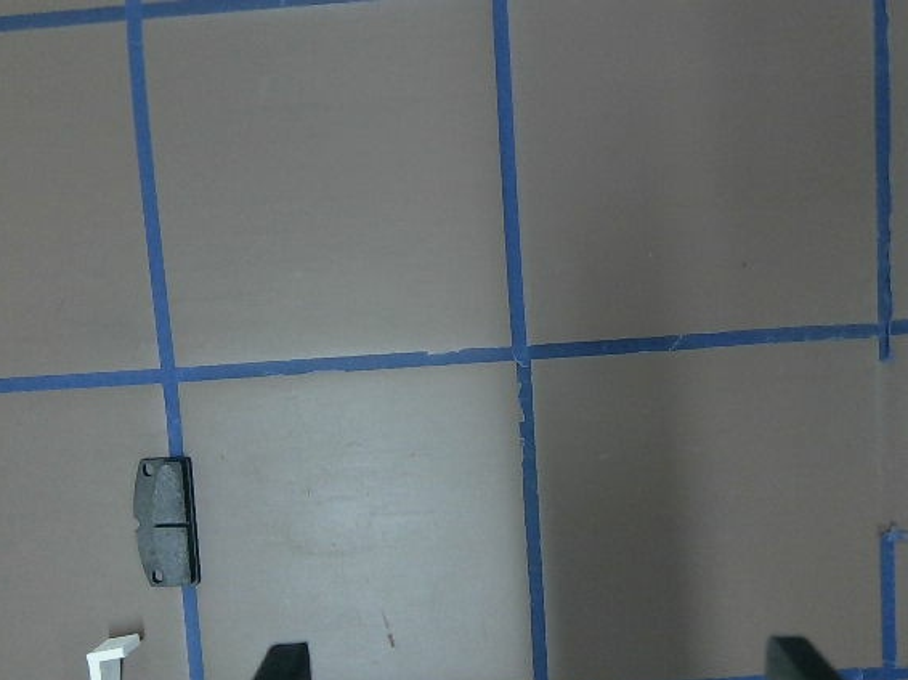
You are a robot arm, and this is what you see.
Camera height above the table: 50.8 cm.
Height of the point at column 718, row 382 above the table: 0.0 cm.
